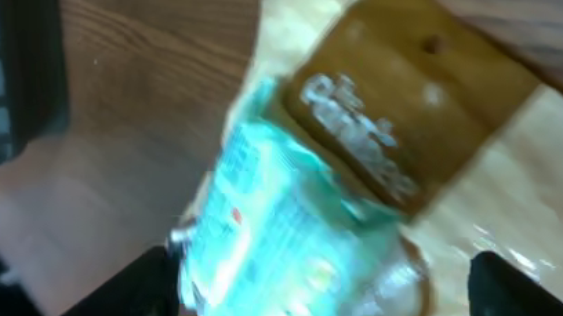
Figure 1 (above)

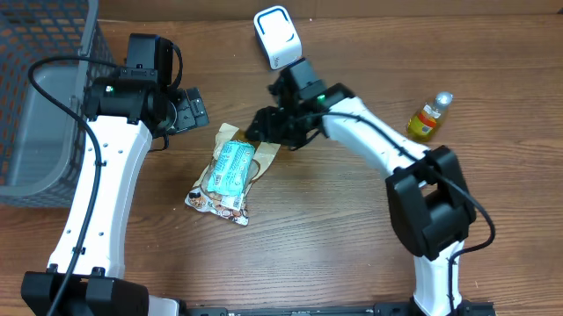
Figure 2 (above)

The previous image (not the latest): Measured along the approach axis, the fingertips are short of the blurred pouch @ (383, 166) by 5.3 cm.
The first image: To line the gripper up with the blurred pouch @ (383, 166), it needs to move 1.5 cm right.
